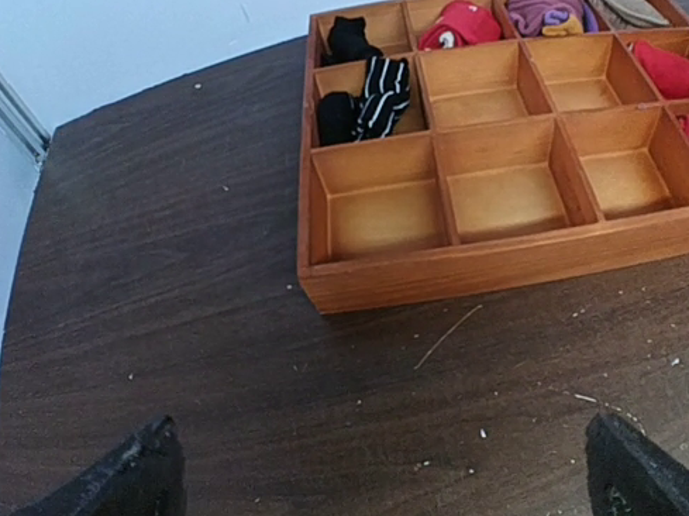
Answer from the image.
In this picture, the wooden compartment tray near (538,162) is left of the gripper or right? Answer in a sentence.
For alignment with the wooden compartment tray, the direction of travel is right.
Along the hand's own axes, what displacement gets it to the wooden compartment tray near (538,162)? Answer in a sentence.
The gripper should go 4.2 in right, 0.9 in down and 9.7 in forward.
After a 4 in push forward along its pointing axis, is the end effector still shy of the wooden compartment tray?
yes
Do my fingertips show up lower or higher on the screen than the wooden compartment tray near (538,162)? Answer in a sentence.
The fingertips are lower in the frame.
